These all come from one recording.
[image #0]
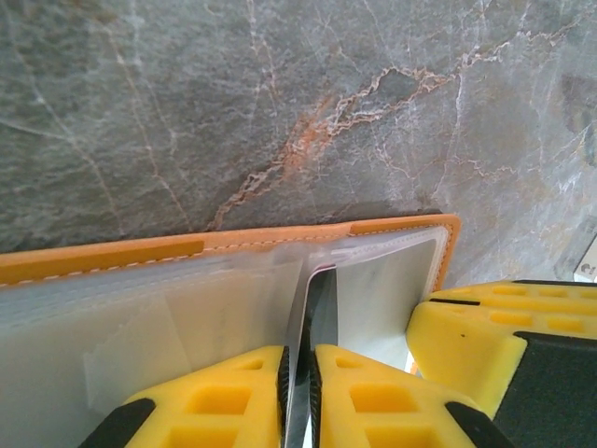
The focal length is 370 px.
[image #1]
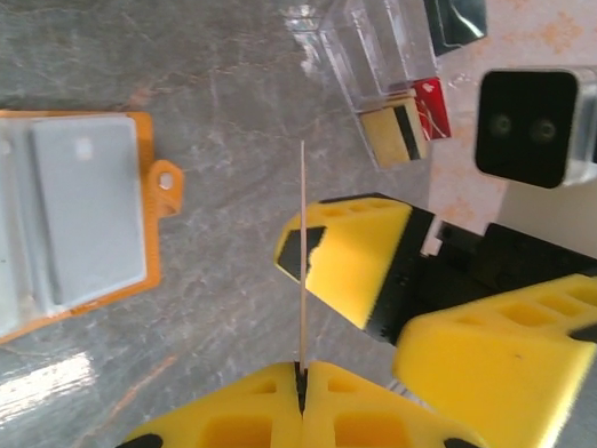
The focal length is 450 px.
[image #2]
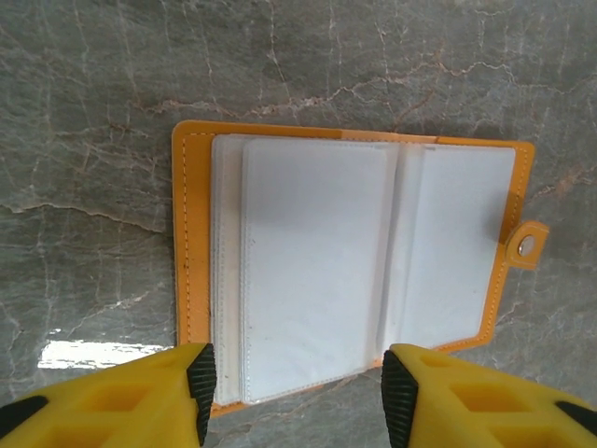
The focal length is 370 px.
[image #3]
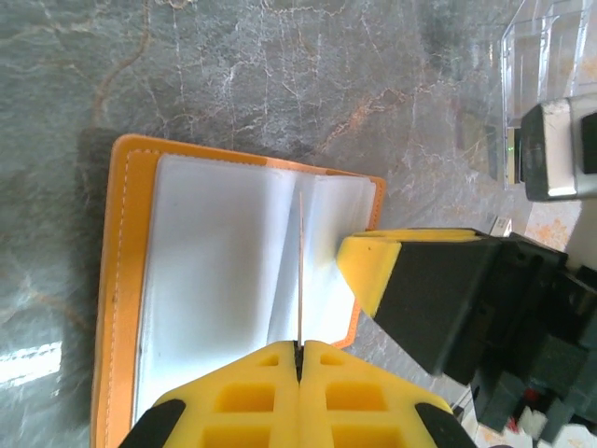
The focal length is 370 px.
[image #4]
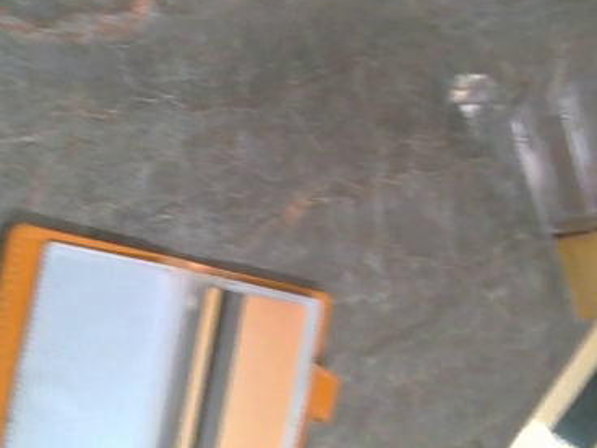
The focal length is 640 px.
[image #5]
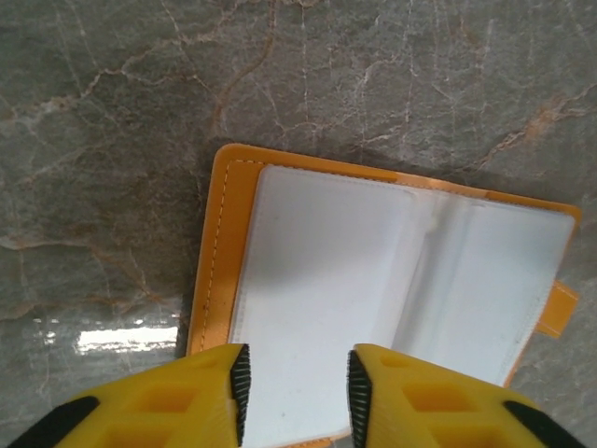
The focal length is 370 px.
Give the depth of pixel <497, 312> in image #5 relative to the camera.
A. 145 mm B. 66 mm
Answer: A
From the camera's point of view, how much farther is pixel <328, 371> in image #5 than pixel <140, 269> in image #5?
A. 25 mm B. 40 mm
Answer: A
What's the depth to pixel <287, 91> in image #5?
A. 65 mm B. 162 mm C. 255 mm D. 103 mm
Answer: D
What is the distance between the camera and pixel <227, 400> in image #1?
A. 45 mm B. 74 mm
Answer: B
